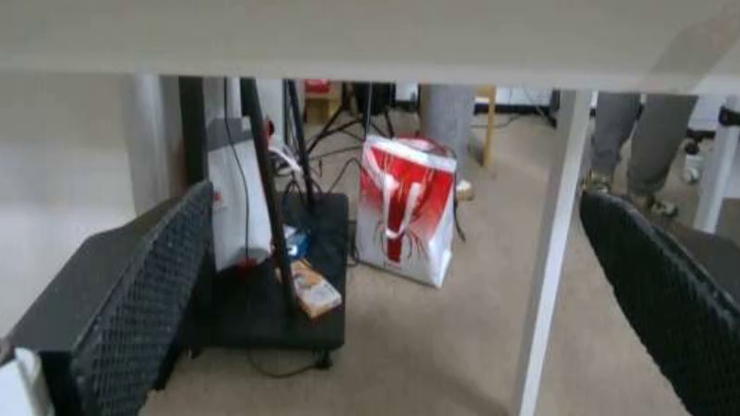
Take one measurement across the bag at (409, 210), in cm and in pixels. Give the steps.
Actual size ≈ 28.5 cm
Edge pixels: (358, 206), (453, 214)
Apparent size = sqrt((453 - 358)^2 + (214 - 206)^2) = 95 px
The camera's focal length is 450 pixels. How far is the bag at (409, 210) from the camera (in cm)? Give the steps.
Depth = focal length * actual size / apparent size = 450 * 28.5 / 95 = 135.0 cm
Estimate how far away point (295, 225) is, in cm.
140.8
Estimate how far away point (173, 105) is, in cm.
103.8
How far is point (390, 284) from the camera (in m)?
1.346
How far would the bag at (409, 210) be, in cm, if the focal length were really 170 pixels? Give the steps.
Depth = focal length * actual size / apparent size = 170 * 28.5 / 95 = 51.0 cm
